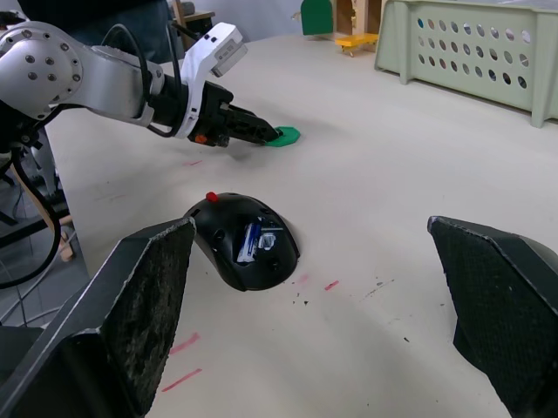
### The battery at 251,240 is how far from the spot at 418,373?
The distance is about 12.9 centimetres.

### how far away is the battery at 251,240 from the camera in this shot
Roughly 23.9 centimetres.

### In terms of distance from the camera, does the spot at 302,43 exceed the spot at 124,64?
Yes.

### how far apart the spot at 310,171 and the spot at 302,43
Somewhere around 57.2 centimetres.

### Need to know the nearer one: the spot at 147,82 or the spot at 233,164.
The closer one is the spot at 147,82.

### Figure out whether the spot at 268,243 or the spot at 310,171 is nearer the camera.
I'd say the spot at 268,243.

